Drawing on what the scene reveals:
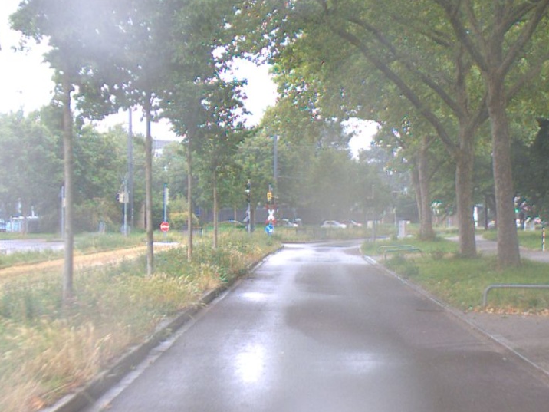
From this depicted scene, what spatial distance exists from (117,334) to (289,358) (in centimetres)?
186

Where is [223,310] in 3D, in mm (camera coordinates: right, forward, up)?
(-834, 20311, -1629)

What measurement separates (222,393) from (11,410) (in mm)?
2643

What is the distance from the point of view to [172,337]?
1430cm

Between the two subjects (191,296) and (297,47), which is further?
(297,47)

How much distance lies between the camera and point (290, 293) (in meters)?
25.2

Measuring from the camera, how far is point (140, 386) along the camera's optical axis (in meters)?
11.2

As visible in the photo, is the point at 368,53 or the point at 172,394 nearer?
the point at 172,394

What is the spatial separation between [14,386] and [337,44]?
1289 inches

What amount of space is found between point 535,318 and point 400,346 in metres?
4.34

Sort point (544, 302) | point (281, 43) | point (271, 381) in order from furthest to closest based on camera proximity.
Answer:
1. point (281, 43)
2. point (544, 302)
3. point (271, 381)

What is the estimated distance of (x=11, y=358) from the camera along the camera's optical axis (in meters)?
10.5

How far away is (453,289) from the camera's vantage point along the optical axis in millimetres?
26254

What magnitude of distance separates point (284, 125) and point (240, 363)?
56.3 metres

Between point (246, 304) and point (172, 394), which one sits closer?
point (172, 394)

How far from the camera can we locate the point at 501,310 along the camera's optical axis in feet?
67.2

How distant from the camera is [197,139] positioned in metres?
30.2

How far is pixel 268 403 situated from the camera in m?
10.1

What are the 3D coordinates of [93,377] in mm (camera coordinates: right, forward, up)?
(-1561, 10815, -1411)

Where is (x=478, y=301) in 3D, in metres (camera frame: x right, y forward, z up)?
(3.56, 21.52, -1.59)

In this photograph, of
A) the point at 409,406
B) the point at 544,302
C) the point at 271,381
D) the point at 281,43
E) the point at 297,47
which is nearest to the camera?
the point at 409,406

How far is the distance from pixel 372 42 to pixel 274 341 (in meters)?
31.1

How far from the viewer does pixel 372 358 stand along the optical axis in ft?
45.0
